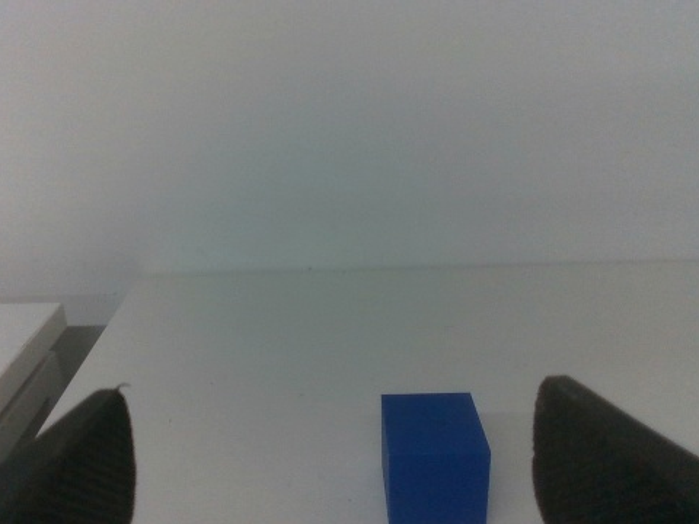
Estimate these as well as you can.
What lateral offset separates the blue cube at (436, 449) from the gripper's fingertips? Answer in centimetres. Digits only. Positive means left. -5.6
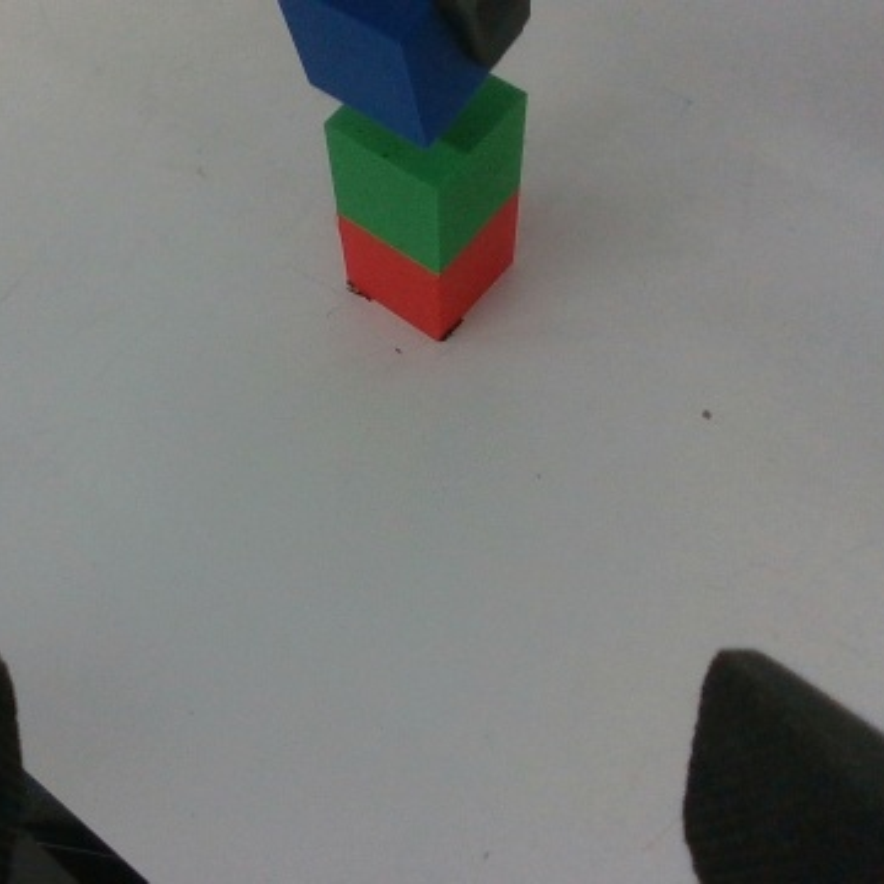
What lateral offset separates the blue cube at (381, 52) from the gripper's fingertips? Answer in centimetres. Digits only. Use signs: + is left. -1.8
